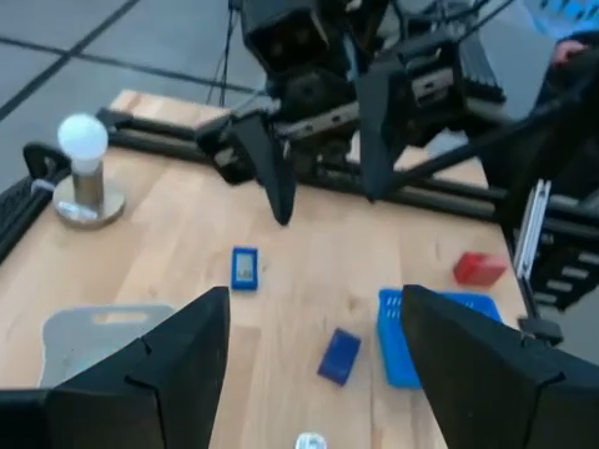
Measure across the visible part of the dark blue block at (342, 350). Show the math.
Physical size ~ 6.1 cm
Opposite edges: (330, 379), (350, 333)
Size in the image = sqrt((350 - 330)**2 + (379 - 333)**2) = 50 px
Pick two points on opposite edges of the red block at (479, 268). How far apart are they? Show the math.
Physical size ~ 6.5 cm
Opposite edges: (456, 266), (503, 272)
Size in the image = sqrt((503 - 456)**2 + (272 - 266)**2) = 47 px
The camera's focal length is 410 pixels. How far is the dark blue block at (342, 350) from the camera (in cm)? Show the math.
Distance = focal length * physical size / size in the image = 410 * 6.1 / 50 = 50.0 cm
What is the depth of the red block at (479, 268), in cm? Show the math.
Distance = focal length * physical size / size in the image = 410 * 6.5 / 47 = 56.7 cm
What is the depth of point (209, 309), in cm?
8.9
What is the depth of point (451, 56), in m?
0.238
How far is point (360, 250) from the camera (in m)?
0.621
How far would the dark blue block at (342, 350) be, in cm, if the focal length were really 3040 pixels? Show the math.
Distance = focal length * physical size / size in the image = 3040 * 6.1 / 50 = 370.9 cm
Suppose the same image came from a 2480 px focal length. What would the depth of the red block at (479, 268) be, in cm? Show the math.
Distance = focal length * physical size / size in the image = 2480 * 6.5 / 47 = 343.0 cm
